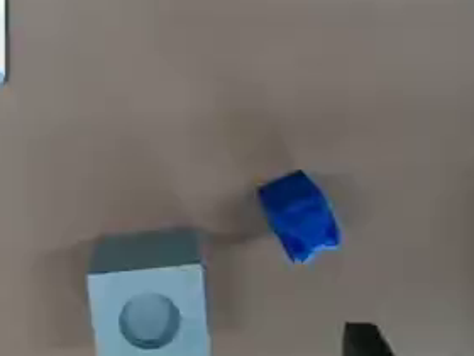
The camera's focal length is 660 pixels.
> Scanning the image column by column from left to right, which do you reach first, the grey cube-shaped block @ (146, 277) or the blue toy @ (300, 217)?
[1] the grey cube-shaped block
[2] the blue toy
1
> If only the left half of the picture were kept, would the grey cube-shaped block @ (146, 277) be cropped out?
[1] no
[2] yes
1
